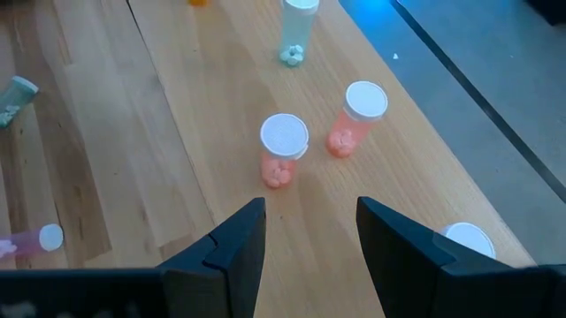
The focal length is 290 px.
Is the bottle at pixel (364, 109) left or right of the robot hand? Right
Is the white cap at pixel (284, 132) left or right of the robot hand? Left
Estimate how much forward motion is left before the fingertips come level with the bottle at pixel (364, 109). Round it. 7 cm
Please report the distance between the lens and the white cap at pixel (284, 132). Round it. 16 cm
up/down in my cam frame to face the white cap at pixel (284, 132) Up
